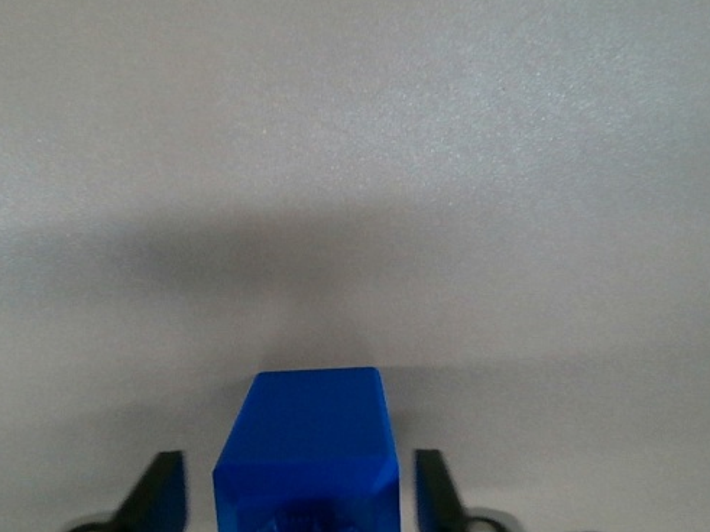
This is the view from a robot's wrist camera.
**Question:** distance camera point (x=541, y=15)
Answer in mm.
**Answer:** 186 mm.

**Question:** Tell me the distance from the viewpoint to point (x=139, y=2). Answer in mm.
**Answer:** 185 mm.

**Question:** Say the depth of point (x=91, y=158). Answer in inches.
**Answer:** 7.6 in.

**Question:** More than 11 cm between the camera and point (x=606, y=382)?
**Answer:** Yes.

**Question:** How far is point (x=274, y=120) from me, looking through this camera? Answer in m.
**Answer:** 0.190 m.

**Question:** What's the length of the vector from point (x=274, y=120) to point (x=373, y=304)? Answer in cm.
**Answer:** 7.3 cm.

